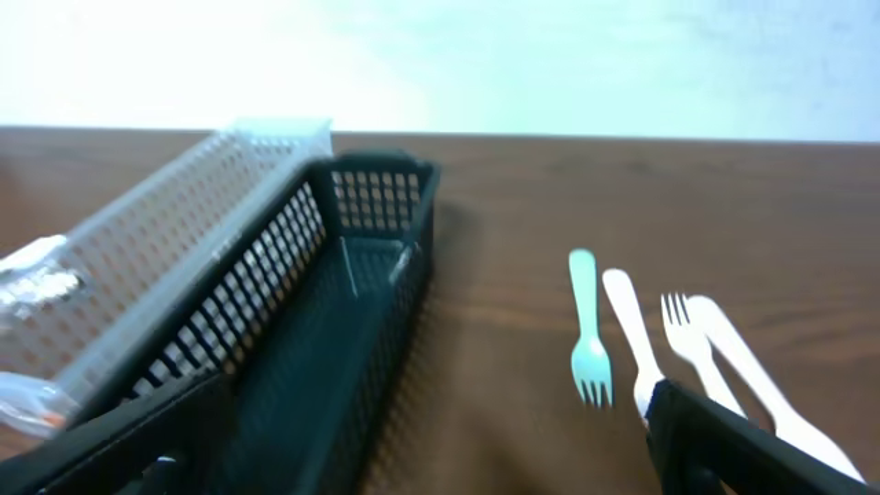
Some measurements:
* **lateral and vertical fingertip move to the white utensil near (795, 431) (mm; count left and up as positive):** (-210, -135)
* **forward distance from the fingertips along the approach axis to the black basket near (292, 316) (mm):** 235
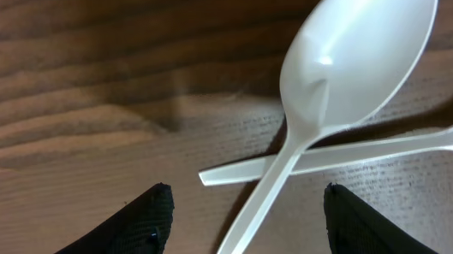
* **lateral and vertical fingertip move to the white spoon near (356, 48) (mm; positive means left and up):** (-35, 49)
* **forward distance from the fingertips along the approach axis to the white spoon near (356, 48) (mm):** 12
